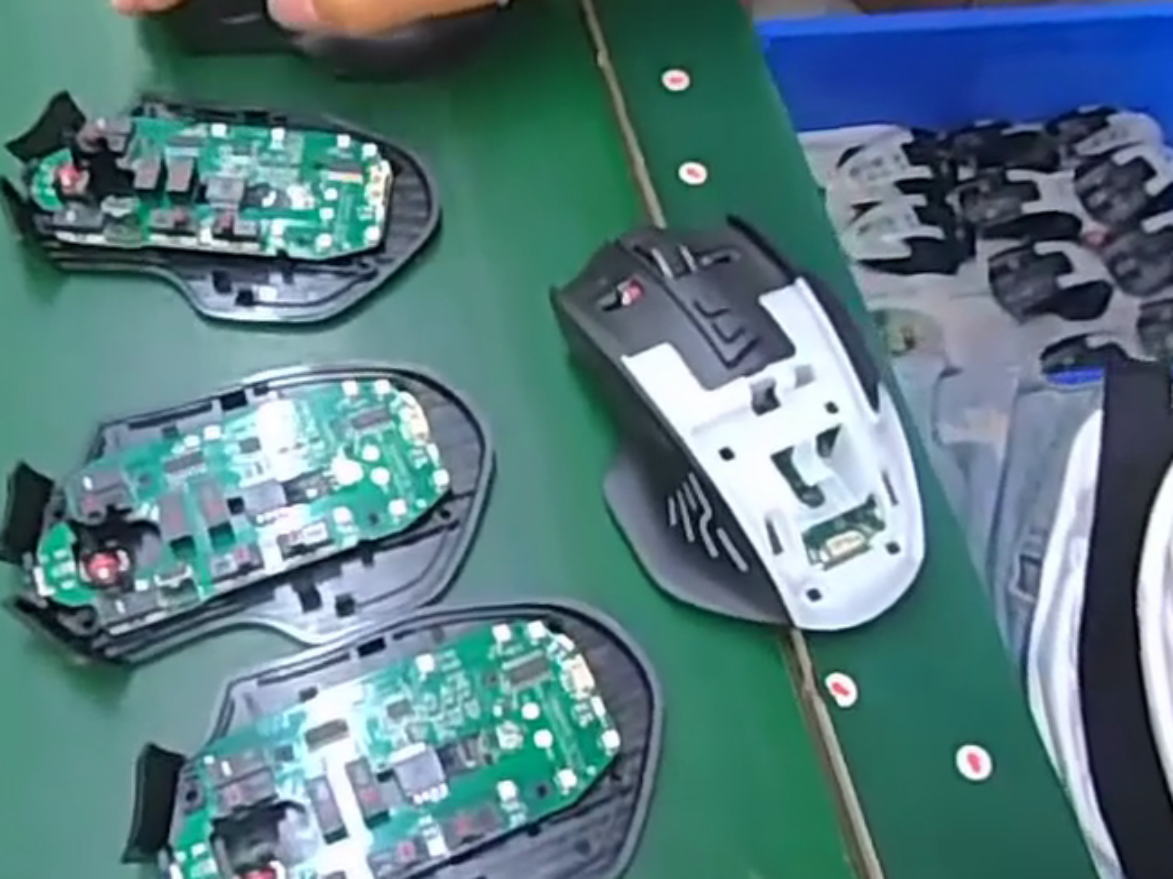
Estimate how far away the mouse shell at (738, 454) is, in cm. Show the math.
Edge pixels: (696, 230), (813, 636)
Real size ≈ 10.5 cm
Size in the image = √((813 - 696)² + (636 - 230)²) = 423 px
Focal length ≈ 1240 px
Depth = focal length × real size / size in the image = 1240 × 10.5 / 423 = 30.8 cm
